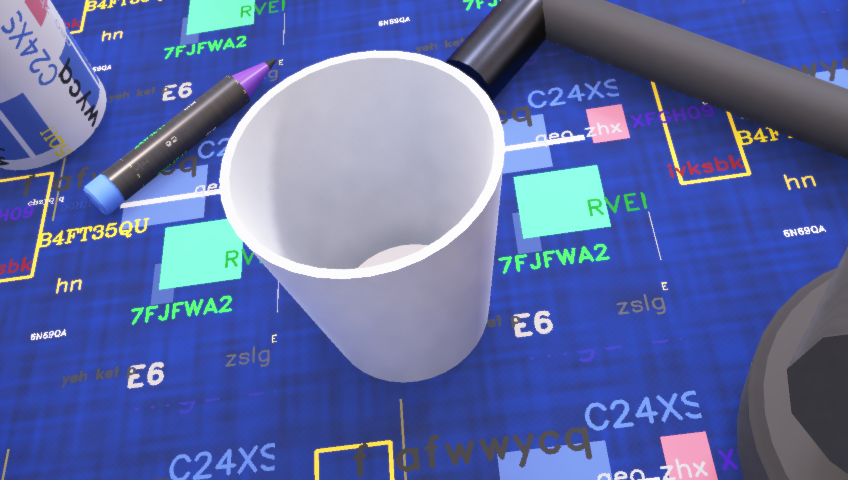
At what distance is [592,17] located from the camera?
0.399 metres

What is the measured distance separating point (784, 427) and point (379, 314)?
12.6 cm

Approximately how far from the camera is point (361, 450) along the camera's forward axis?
0.330 m

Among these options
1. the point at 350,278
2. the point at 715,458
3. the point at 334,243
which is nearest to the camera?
the point at 350,278

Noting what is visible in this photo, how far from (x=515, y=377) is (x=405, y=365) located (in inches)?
1.65

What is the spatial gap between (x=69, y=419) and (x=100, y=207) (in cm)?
9.4

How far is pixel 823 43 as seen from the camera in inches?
15.89

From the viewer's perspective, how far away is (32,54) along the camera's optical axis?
38.5 cm

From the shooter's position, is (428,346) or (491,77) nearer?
(428,346)

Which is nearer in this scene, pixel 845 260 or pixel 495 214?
pixel 845 260

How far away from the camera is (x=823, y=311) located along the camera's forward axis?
211 mm

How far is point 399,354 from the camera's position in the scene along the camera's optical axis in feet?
1.033

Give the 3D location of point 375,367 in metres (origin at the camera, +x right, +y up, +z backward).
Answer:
(-0.017, -0.045, -0.331)

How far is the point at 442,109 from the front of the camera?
1.015ft

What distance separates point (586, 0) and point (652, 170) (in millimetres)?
83

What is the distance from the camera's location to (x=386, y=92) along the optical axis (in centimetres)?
31.4

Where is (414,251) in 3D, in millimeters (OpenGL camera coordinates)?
(-4, -5, -370)
